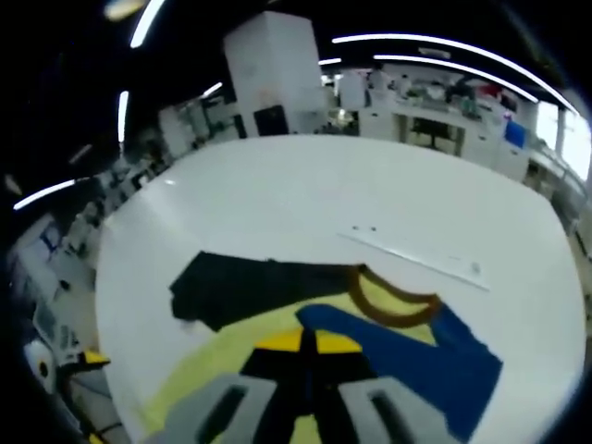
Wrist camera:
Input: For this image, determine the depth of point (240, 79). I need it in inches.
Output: 80.5 in
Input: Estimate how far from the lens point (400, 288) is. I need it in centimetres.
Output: 24.4 cm
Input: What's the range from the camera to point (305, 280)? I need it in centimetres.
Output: 28.1 cm
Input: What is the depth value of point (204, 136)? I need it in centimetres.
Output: 500.3 cm
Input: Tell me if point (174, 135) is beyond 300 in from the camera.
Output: Nope
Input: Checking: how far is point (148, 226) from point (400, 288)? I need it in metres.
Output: 0.770 m
